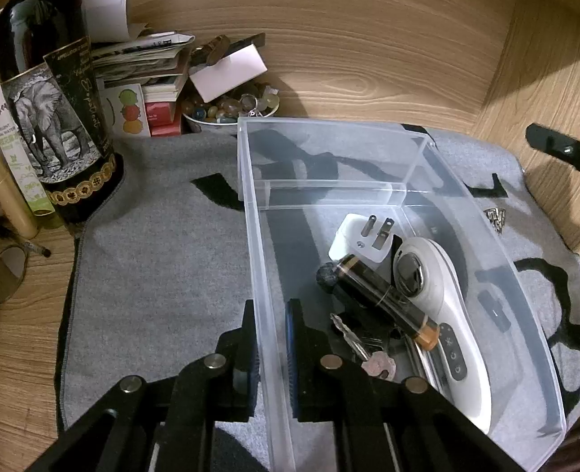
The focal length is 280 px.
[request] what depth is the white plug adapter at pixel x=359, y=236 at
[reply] about 18 centimetres
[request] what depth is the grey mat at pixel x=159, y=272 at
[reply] about 18 centimetres
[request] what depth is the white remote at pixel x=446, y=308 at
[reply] about 15 centimetres
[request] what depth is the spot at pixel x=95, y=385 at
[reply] about 12 centimetres
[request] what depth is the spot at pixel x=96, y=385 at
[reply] about 12 centimetres
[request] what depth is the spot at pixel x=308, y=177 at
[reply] about 22 centimetres
